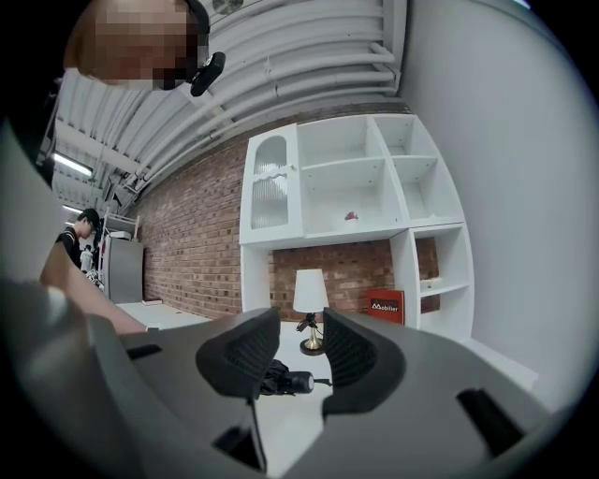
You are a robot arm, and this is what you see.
which one closer to camera, the lamp @ 310,301 or the spot at 351,183? Answer in a sentence.
Answer:
The lamp @ 310,301 is closer.
What's the depth to the spot at 314,334? Answer in a sentence.
Answer:
I'd estimate 582 millimetres.
Tell me the distance from the viewpoint to the spot at 295,165. Answer in a sentence.
Answer:
That's 606 millimetres.
How far back from the lens is the spot at 370,297? Tell me briefly.
Answer:
Around 628 millimetres.
So how far away from us is the spot at 198,236 in this picture? Answer in a sentence.
Answer:
It's about 1149 millimetres away.
Can you tell how far the spot at 356,311 is from the camera? Answer in a sentence.
Answer:
It's roughly 731 millimetres from the lens.
How far does the spot at 371,248 lie from the point of view of this shot? Answer in a sentence.
Answer:
The depth is 772 millimetres.
